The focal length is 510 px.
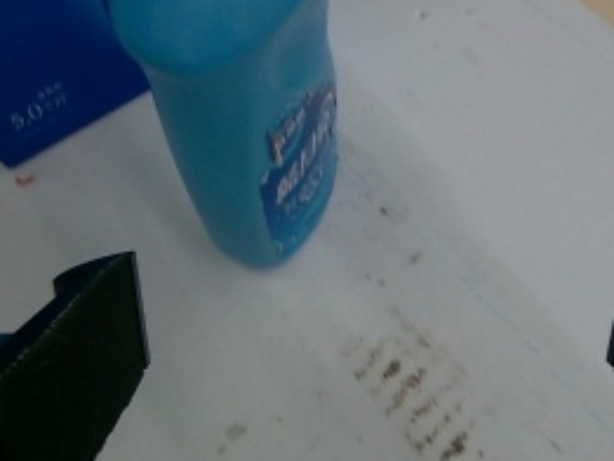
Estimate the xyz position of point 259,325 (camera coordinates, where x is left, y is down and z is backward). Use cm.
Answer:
(2.4, 4.8, -26.0)

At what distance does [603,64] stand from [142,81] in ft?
0.944

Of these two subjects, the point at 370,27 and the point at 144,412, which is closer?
the point at 144,412

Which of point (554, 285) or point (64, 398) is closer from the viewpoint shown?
point (64, 398)

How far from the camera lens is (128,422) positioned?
243 millimetres

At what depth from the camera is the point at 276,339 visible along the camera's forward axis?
0.842 feet

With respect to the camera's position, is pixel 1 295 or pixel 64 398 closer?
pixel 64 398

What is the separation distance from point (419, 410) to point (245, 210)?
0.126 meters

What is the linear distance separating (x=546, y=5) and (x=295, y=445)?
0.320 meters

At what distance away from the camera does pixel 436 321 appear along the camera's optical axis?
0.845 ft

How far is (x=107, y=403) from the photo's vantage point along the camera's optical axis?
8.4cm

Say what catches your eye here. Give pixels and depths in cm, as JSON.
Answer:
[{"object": "bottle", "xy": [252, 135], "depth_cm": 17.8}, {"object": "box", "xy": [1, 55], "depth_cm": 24.5}]

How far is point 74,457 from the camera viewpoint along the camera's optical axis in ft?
0.243

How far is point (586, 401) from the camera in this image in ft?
0.784

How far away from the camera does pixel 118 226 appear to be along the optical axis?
28.4cm

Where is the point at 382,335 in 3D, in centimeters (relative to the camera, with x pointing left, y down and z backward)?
(-3.8, 5.3, -25.6)

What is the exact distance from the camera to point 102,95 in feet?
0.985

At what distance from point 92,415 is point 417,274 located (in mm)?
210
